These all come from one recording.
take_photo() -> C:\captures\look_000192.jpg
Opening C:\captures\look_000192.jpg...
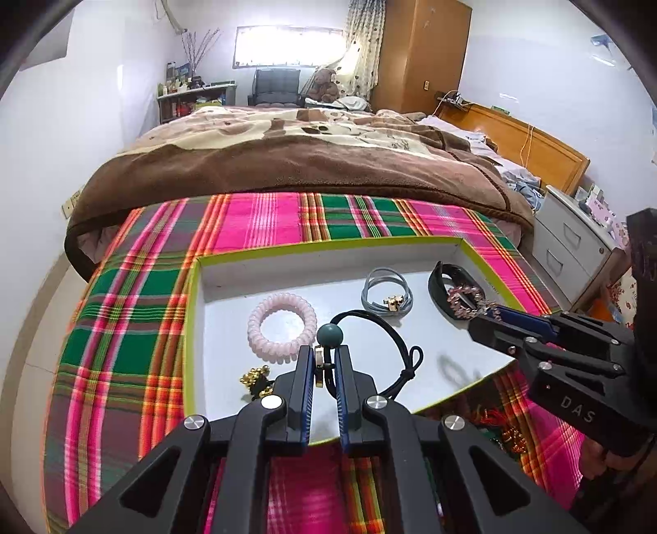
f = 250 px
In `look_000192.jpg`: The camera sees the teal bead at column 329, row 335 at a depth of 12.0 cm.
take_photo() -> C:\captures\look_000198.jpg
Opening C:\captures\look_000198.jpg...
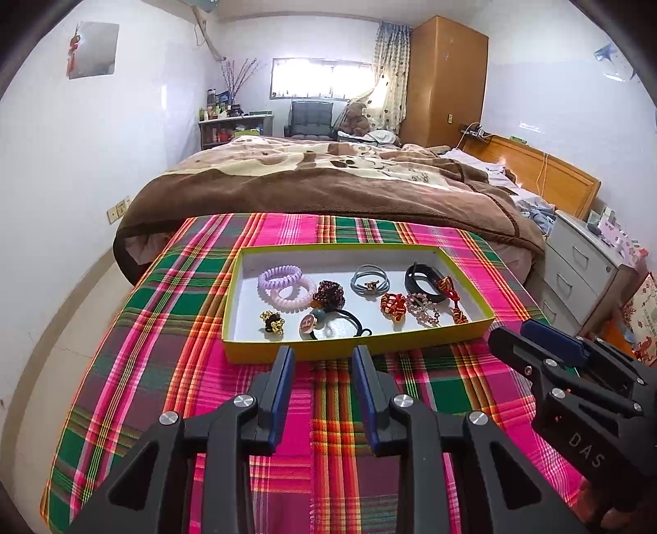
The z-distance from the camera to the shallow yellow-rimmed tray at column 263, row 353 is 20.2 cm.
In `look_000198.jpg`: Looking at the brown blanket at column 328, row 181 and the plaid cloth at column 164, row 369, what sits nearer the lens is the plaid cloth.
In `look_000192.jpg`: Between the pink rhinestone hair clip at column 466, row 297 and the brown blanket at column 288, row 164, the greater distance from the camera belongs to the brown blanket.
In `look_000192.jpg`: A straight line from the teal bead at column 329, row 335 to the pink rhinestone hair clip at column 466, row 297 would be 11.0 cm long.
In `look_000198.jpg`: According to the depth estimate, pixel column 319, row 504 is 12.5 cm from the camera.
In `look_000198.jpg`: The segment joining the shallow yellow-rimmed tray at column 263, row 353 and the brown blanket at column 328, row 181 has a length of 75.2 cm.
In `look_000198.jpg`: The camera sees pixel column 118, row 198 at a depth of 112.2 cm.
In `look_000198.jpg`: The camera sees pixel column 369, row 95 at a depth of 218.8 cm.
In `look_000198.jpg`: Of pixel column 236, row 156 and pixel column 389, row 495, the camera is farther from pixel column 236, row 156.
